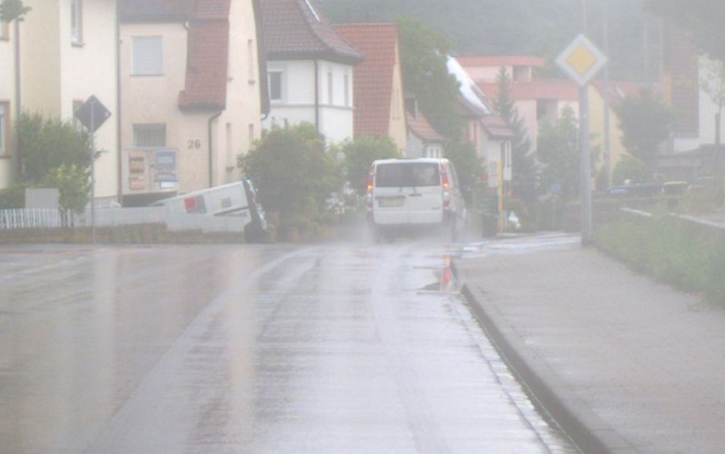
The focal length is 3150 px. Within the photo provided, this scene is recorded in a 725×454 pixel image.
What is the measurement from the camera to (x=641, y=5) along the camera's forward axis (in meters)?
45.1

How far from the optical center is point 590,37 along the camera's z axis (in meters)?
45.2

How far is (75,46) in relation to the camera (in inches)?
3065

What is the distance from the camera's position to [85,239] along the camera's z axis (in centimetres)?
6008
